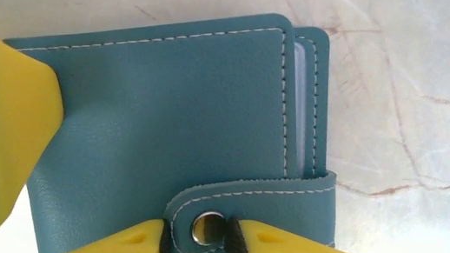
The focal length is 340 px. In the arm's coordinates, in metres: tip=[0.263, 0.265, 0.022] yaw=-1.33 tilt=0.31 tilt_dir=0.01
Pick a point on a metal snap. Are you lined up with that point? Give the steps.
Metal snap: pixel (208, 229)
Going straight down, the gripper lands at: (202, 237)
Error right in the image ≈ 0.001 m
Error up in the image ≈ 0.005 m
Image right, in the arm's axes = (cos(yaw), sin(yaw)) = (cos(-1.33), sin(-1.33)) = (0.238, -0.971)
Image up, in the arm's axes = (-sin(yaw), cos(yaw)) = (0.971, 0.238)
Move = error right × image right + error up × image up = 0.001 × (0.238, -0.971) + 0.005 × (0.971, 0.238) = (0.005, 0.000) m
New position = tip + move = (0.263, 0.265) + (0.005, 0.000) = (0.268, 0.265) m
Length of the move = √(0.005² + 0.000²) = 0.005 m
Lined up (within 0.02 m)? 0.005 < 0.02, so yes
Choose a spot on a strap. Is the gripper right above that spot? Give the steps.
Strap: pixel (254, 204)
Going straight down, the gripper lands at: (202, 237)
Error right in the image ≈ 0.014 m
Error up in the image ≈ 0.010 m
Image right, in the arm's axes = (cos(yaw), sin(yaw)) = (cos(-1.33), sin(-1.33)) = (0.238, -0.971)
Image up, in the arm's axes = (-sin(yaw), cos(yaw)) = (0.971, 0.238)
Move = error right × image right + error up × image up = 0.014 × (0.238, -0.971) + 0.010 × (0.971, 0.238) = (0.013, -0.011) m
New position = tip + move = (0.263, 0.265) + (0.013, -0.011) = (0.276, 0.254) m
Length of the move = √(0.013² + (-0.011)²) = 0.017 m
Lined up (within 0.02 m)? 0.017 < 0.02, so yes
